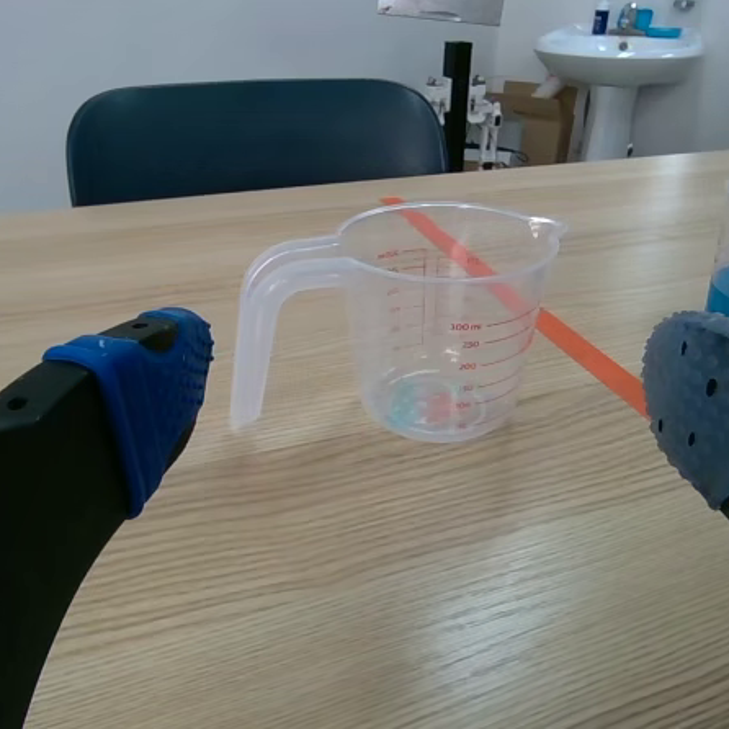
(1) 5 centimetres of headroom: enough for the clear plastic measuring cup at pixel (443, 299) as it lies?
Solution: no
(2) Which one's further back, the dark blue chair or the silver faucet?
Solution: the silver faucet
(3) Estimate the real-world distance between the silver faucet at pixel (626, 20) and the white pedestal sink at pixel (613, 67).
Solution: 25.7 centimetres
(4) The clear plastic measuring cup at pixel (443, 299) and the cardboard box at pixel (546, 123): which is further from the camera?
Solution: the cardboard box
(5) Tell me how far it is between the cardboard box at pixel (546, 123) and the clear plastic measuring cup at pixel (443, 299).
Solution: 267.8 centimetres
